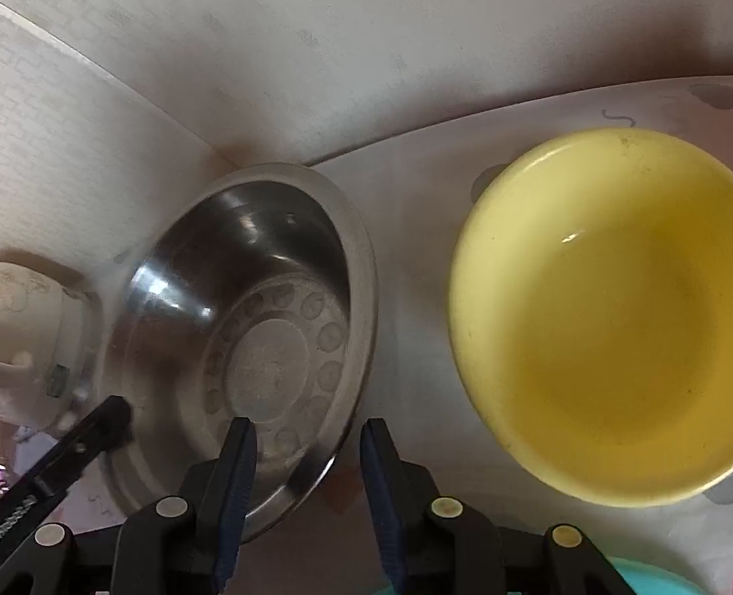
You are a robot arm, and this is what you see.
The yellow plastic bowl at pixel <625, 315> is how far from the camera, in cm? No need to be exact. Estimated at 13 centimetres.
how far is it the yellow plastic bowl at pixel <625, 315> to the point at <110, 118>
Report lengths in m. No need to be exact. 0.29 metres or so.
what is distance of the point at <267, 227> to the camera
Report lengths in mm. Roughly 198 millimetres.
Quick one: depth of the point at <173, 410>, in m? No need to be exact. I'd say 0.20 metres.
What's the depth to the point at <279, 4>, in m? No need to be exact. Estimated at 0.16 metres.
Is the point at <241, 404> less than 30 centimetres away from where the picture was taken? Yes
